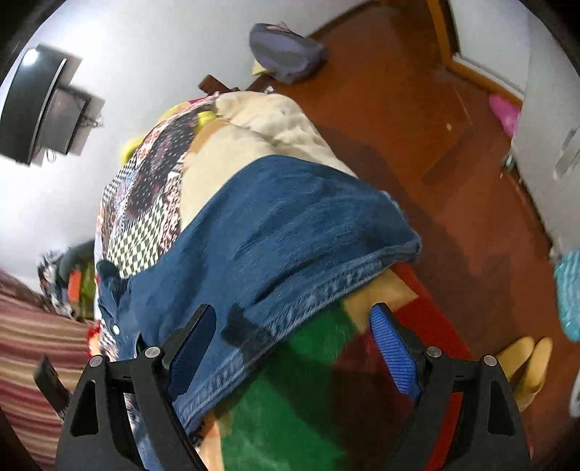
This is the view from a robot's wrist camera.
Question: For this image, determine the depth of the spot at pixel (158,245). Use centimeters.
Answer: approximately 27.4 centimeters

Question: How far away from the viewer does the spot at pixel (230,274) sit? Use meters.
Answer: approximately 0.141 meters

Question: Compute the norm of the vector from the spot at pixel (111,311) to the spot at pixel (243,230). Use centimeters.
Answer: approximately 42.4 centimeters

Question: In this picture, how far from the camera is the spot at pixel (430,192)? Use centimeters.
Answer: approximately 57.5 centimeters

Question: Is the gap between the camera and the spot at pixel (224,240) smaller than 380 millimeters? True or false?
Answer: true

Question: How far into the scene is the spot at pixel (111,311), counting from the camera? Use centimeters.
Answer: approximately 33.9 centimeters

